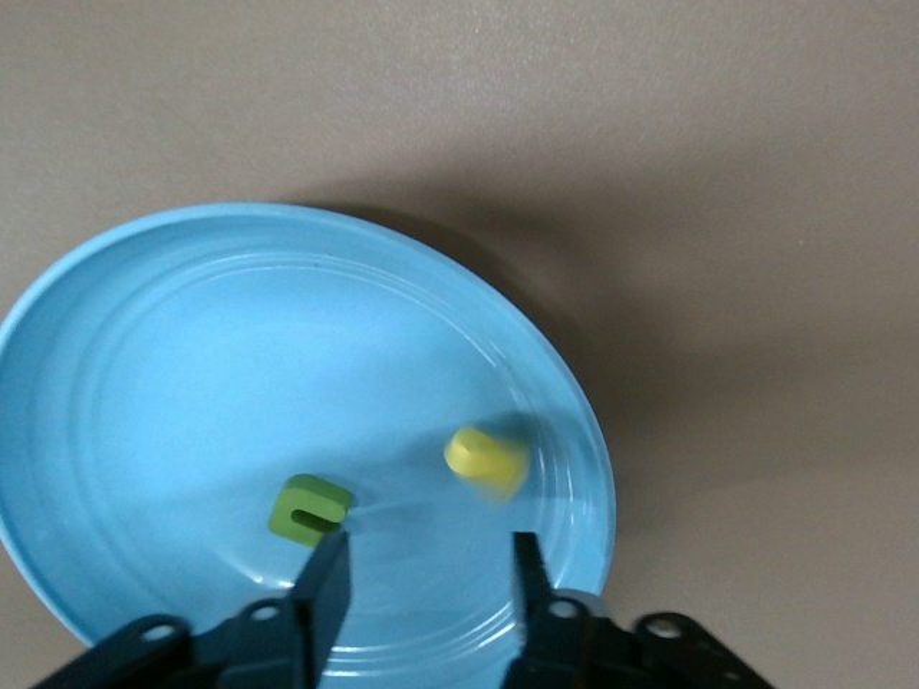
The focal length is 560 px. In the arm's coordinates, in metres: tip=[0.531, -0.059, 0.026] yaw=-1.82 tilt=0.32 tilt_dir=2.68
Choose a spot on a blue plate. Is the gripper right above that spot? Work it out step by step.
Blue plate: at (216, 352)
Spot straight below the gripper: (438, 504)
Offset right in the picture ≈ -0.068 m
Offset up in the picture ≈ 0.055 m
Picture right, in the arm's axes = (cos(yaw), sin(yaw)) = (cos(-1.82), sin(-1.82)) = (-0.247, -0.969)
Picture up, in the arm's axes = (-sin(yaw), cos(yaw)) = (0.969, -0.247)
Move = offset right × picture right + offset up × picture up = -0.068 × (-0.247, -0.969) + 0.055 × (0.969, -0.247) = (0.070, 0.052) m
Target = tip + move = (0.531, -0.059) + (0.070, 0.052) = (0.601, -0.007) m
Distance to move = √(0.070² + 0.052²) = 0.087 m
Lined up (within 0.02 m)? 0.087 ≥ 0.02, so no
